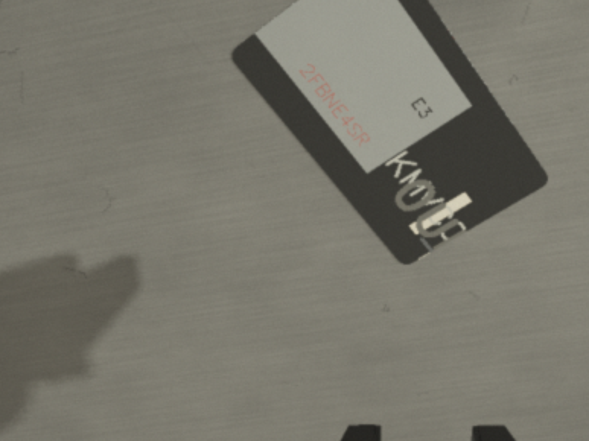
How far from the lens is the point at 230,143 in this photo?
0.250 m

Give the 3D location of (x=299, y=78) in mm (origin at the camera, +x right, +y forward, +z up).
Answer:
(1, 236, 40)

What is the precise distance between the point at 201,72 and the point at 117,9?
0.027 meters

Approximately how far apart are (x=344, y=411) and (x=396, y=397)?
0.066 feet

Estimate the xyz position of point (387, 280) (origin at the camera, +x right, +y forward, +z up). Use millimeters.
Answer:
(30, 267, -20)

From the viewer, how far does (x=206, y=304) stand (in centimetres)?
28.1

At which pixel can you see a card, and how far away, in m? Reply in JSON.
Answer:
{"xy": [390, 105], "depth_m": 0.236}

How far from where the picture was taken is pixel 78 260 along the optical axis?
278 mm

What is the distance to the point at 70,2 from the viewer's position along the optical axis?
0.773ft

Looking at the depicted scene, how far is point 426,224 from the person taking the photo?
0.254 metres

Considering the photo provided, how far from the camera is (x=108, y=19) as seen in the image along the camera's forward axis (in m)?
0.236

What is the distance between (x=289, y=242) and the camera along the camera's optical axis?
26.4cm

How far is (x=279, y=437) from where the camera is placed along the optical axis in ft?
1.007
